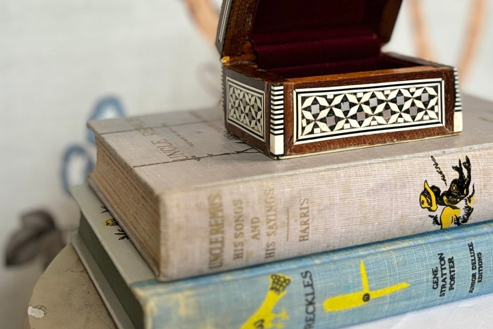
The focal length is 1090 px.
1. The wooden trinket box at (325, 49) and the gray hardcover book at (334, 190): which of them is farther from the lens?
the wooden trinket box
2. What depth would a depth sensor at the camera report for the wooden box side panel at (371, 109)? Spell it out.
four hundred thirty-one millimetres
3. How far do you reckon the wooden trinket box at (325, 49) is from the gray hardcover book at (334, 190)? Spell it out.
ninety-three millimetres
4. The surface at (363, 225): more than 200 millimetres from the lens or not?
yes
